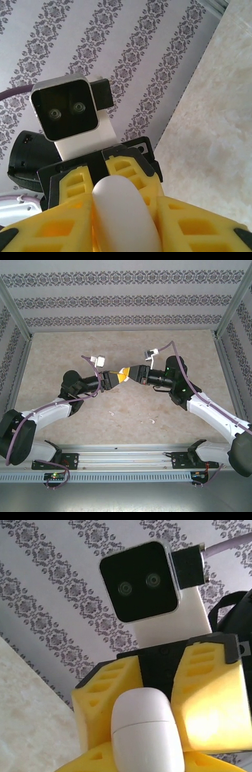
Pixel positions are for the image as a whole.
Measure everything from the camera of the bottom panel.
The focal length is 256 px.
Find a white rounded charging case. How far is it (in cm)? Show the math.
Pixel: (145, 752)
Edge pixels: (115, 763), (181, 750)
Span in the image = √((181 - 115)² + (763 - 750)²) = 67 px
Real span ≈ 1.9 cm
Depth = focal length × real span / span in the image = 256 × 1.9 / 67 = 7.3 cm
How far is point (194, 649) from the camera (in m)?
0.126
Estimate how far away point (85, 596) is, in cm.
67.6
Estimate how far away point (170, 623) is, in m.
0.168
